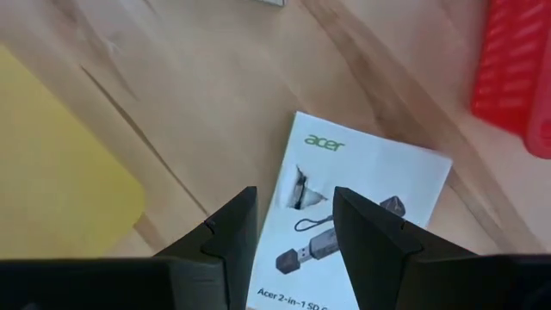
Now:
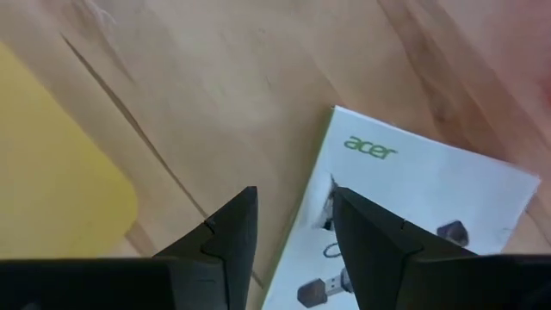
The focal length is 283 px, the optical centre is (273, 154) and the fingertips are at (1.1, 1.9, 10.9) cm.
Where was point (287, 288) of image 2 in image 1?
[267, 257]
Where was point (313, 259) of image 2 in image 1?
[287, 233]
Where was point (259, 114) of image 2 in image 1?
[238, 120]
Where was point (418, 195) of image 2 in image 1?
[364, 179]
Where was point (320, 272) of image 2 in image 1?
[293, 243]
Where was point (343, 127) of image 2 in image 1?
[303, 127]
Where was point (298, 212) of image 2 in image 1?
[273, 196]
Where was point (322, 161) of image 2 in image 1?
[289, 155]
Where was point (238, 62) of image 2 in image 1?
[221, 81]
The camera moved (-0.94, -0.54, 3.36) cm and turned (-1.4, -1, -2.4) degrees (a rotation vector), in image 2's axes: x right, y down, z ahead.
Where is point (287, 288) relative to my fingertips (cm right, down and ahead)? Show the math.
In image 1: (267, 257)
Lens distortion: small
Without the rotation = (267, 257) rotated by (1.4, 1, 2.4) degrees = (268, 249)
Parallax in y = 249 - 288 = -39 px
Pixels from centre = 249 - 154 = 95 px
Depth = (focal length · move down - pixels from centre · move ahead) / parallax = (283 · (-0.54) - 95 · 3.36) / (-39) = (-152.82 - 319.2) / (-39) = -472.02 / (-39) = 12.1 cm
Right of the camera = (x - centre x) · depth / focal length = (287 - 273) · 12.1 / 283 = 0.6 cm
Down from the camera = (y - centre y) · depth / focal length = (288 - 154) · 12.1 / 283 = 5.7 cm
From the fingertips = (right, down, depth) - fingertips = (0.6, 5.7, 12.1) - (1.1, 1.9, 10.9) = (-0.5, 3.8, 1.2) cm
Would the fingertips close on that exact spot? no
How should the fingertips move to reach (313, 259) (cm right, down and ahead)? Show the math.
In image 1: (287, 233)
Lens distortion: small
Without the rotation = (287, 233) rotated by (1.4, 1, 2.4) degrees = (289, 226)
Parallax in y = 226 - 259 = -33 px
Pixels from centre = 226 - 154 = 72 px
Depth = (focal length · move down - pixels from centre · move ahead) / parallax = (283 · (-0.54) - 72 · 3.36) / (-33) = (-152.82 - 241.92) / (-33) = -394.74 / (-33) = 12.0 cm
Right of the camera = (x - centre x) · depth / focal length = (313 - 273) · 12.0 / 283 = 1.7 cm
Down from the camera = (y - centre y) · depth / focal length = (259 - 154) · 12.0 / 283 = 4.5 cm
From the fingertips = (right, down, depth) - fingertips = (1.7, 4.5, 12.0) - (1.1, 1.9, 10.9) = (0.6, 2.6, 1.1) cm
Would the fingertips close on that exact spot? no
